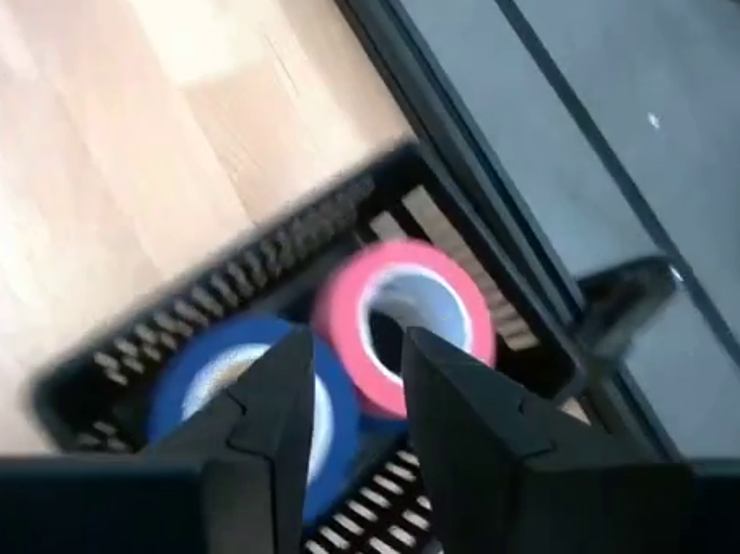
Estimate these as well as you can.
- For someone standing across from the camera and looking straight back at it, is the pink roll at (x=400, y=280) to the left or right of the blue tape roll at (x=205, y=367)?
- left
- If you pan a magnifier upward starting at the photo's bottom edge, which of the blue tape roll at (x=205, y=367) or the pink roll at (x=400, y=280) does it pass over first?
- the blue tape roll
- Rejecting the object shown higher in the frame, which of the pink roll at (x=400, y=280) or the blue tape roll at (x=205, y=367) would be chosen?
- the blue tape roll
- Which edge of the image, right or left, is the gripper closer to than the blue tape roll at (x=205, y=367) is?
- right
